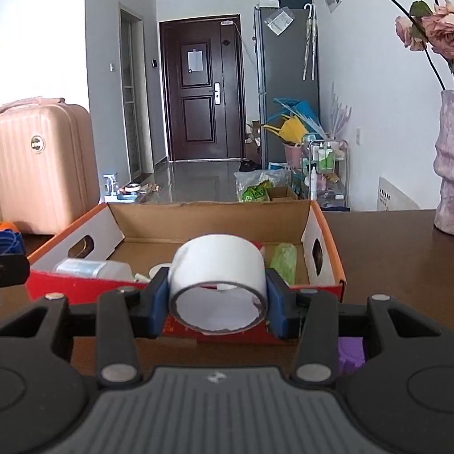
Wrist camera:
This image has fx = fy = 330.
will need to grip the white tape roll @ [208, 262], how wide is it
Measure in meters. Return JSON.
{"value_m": 0.035}
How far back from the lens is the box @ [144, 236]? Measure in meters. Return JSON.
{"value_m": 0.526}
